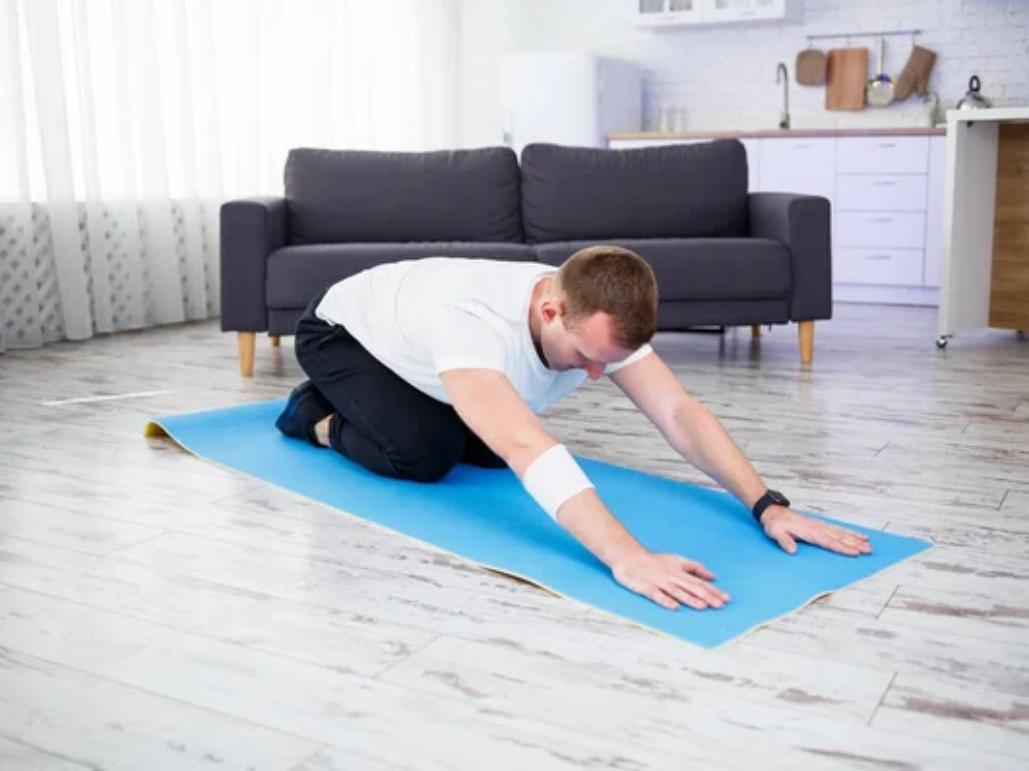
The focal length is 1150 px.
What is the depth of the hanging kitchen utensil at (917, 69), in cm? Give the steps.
Edge pixels: (916, 44), (901, 101)
Real size: about 30.7 cm
Apparent size = sqrt((916 - 901)^2 + (101 - 44)^2) = 59 px
Depth = focal length * real size / apparent size = 1150 * 30.7 / 59 = 598.4 cm
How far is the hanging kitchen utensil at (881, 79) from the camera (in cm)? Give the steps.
Edge pixels: (880, 37), (879, 107)
Real size: about 36.7 cm
Apparent size = sqrt((880 - 879)^2 + (107 - 37)^2) = 70 px
Depth = focal length * real size / apparent size = 1150 * 36.7 / 70 = 602.9 cm
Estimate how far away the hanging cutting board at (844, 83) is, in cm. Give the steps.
Edge pixels: (849, 47), (844, 111)
Real size: about 34.6 cm
Apparent size = sqrt((849 - 844)^2 + (111 - 47)^2) = 64 px
Depth = focal length * real size / apparent size = 1150 * 34.6 / 64 = 621.7 cm
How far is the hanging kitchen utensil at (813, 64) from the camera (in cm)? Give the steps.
Edge pixels: (810, 47), (810, 86)
Real size: about 21.5 cm
Apparent size = 86 - 47 = 39 px
Depth = focal length * real size / apparent size = 1150 * 21.5 / 39 = 634.0 cm
